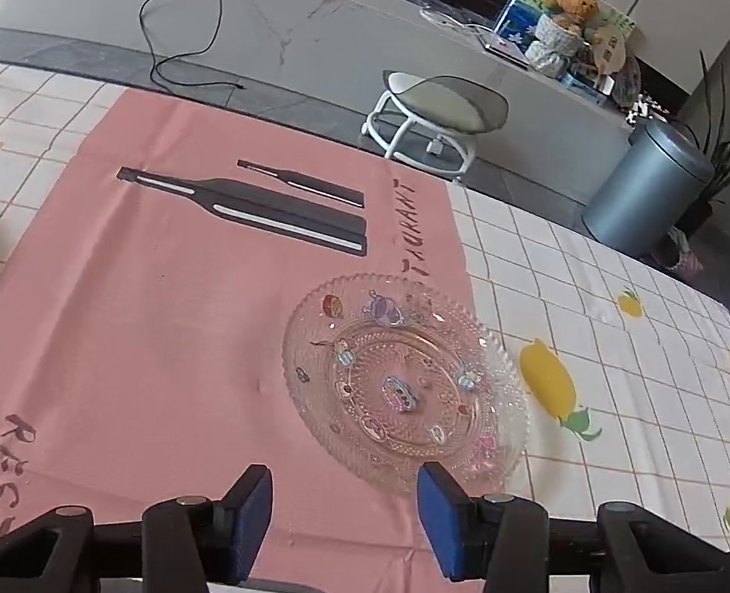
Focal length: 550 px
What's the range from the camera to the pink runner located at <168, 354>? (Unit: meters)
0.26 m.

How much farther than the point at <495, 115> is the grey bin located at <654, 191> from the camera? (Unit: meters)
0.18 m.

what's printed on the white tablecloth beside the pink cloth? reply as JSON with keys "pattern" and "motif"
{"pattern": "grid lines", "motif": "yellow lemons with green leaves"}

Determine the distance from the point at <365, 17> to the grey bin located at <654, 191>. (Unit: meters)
0.88 m.

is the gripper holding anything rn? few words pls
No, jaws open and empty

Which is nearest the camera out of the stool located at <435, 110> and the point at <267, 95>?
The stool located at <435, 110>.

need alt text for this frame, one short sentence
An open gripper faces a clear decorated plate on a table with a pink cloth and a lemon-print tablecloth.

